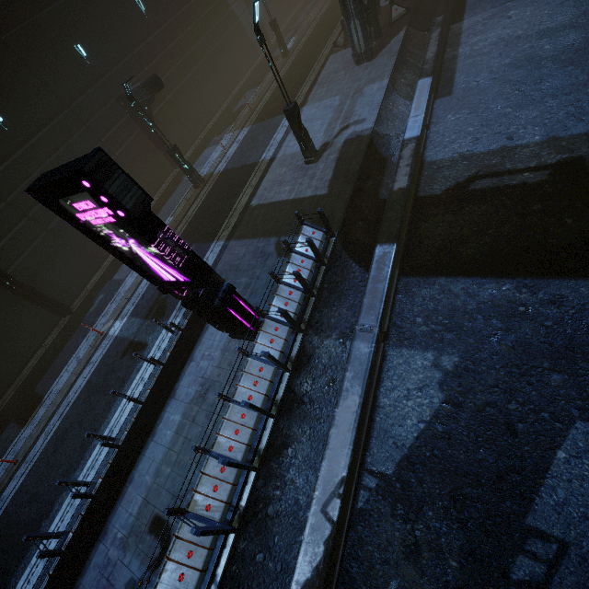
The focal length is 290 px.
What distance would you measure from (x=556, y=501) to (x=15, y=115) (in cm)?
2346

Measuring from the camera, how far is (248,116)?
20.3 metres

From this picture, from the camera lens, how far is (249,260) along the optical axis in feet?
37.5

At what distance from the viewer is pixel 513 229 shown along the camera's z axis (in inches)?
339

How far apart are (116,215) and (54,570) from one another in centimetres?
850

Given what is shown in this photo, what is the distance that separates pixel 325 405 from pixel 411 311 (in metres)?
3.65

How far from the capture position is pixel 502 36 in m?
14.3

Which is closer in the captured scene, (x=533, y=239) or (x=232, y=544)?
(x=232, y=544)

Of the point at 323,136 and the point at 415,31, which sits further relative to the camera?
the point at 415,31

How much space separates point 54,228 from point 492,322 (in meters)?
19.6

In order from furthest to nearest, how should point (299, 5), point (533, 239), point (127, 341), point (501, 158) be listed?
point (299, 5)
point (127, 341)
point (501, 158)
point (533, 239)

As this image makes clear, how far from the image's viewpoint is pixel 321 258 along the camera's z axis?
30.3ft

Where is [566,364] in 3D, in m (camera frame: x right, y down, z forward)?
(5.89, 1.52, 6.38)

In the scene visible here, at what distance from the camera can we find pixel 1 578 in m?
8.37

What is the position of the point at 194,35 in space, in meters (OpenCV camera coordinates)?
(-7.46, -19.35, 22.00)

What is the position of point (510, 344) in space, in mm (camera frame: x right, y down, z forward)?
(5158, 1199, 7039)

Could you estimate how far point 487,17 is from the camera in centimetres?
1591

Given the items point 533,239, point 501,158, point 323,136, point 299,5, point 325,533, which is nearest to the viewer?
point 325,533

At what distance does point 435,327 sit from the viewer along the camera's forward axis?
8.03 meters

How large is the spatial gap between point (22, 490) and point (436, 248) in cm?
1592

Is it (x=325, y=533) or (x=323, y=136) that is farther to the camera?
(x=323, y=136)

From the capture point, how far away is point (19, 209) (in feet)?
46.5

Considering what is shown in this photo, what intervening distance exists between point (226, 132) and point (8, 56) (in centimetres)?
1095
